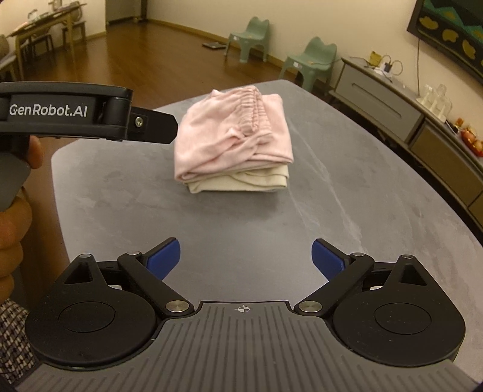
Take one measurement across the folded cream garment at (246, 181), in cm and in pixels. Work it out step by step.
Actual size ≈ 14.8 cm
Edges: (189, 190), (288, 176)
Size in pixels = √((288 - 189)² + (190 - 176)²) = 100 px
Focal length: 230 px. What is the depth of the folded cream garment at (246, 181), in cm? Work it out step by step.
Depth = focal length × actual size / size in pixels = 230 × 14.8 / 100 = 34.0 cm
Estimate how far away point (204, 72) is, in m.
1.71
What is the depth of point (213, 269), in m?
0.26
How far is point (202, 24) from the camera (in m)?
2.44
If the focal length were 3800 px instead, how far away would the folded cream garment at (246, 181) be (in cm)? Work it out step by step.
Depth = focal length × actual size / size in pixels = 3800 × 14.8 / 100 = 562.4 cm
